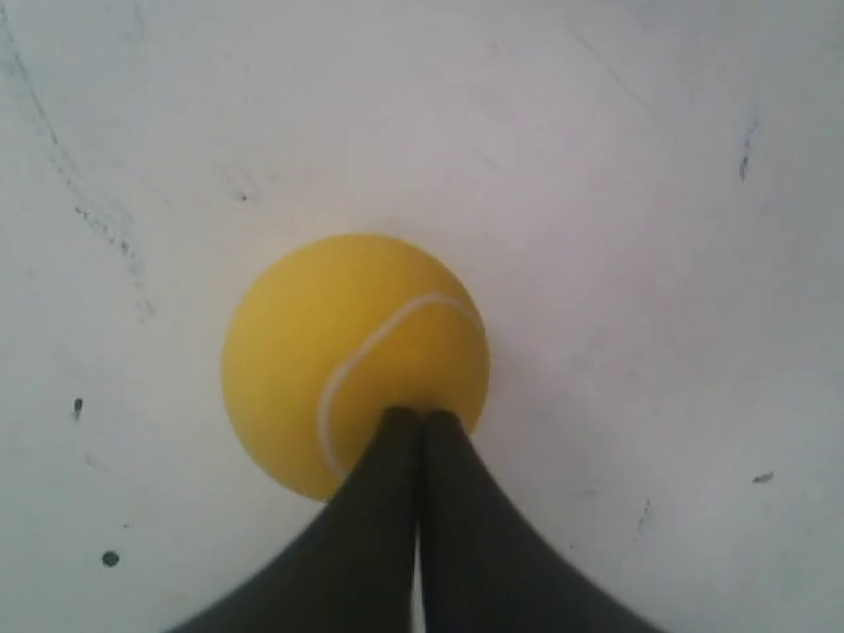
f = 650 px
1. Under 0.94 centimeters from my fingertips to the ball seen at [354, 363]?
No.
